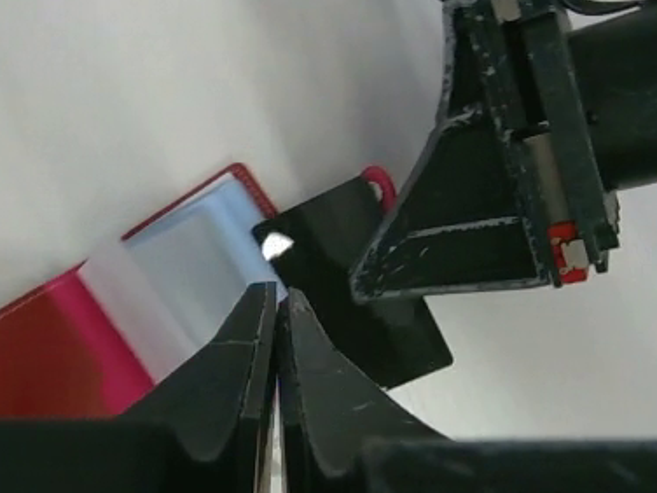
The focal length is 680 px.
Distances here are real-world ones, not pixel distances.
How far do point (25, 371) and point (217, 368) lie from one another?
19.0 cm

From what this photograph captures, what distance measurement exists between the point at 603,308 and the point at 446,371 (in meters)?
0.09

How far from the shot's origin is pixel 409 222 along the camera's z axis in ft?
0.86

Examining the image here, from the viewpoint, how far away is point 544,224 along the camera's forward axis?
8.85 inches

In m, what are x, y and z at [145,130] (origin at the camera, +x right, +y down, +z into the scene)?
(-0.078, -0.050, 0.284)

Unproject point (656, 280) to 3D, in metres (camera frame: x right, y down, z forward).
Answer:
(0.163, 0.017, 0.356)

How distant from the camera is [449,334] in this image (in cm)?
31.5

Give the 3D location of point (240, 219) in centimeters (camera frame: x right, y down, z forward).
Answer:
(-3.8, -1.2, 29.0)

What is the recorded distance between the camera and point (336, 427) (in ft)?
0.25

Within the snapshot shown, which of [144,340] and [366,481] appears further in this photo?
[144,340]

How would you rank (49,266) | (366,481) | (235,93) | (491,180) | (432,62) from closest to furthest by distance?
(366,481), (491,180), (49,266), (235,93), (432,62)

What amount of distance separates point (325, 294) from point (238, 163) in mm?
68

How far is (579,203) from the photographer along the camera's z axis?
21.7 centimetres

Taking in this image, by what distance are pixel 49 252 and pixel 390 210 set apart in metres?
0.14

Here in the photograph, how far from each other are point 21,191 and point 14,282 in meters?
0.04

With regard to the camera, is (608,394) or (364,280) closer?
(364,280)

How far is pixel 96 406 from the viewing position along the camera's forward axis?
26.1 cm

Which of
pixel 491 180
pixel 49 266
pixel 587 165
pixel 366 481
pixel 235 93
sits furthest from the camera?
pixel 235 93

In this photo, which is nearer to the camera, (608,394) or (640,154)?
(640,154)

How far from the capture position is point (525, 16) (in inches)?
8.31

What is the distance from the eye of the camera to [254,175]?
0.30 meters

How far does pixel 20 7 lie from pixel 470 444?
0.979 feet

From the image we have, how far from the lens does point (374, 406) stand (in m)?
0.09
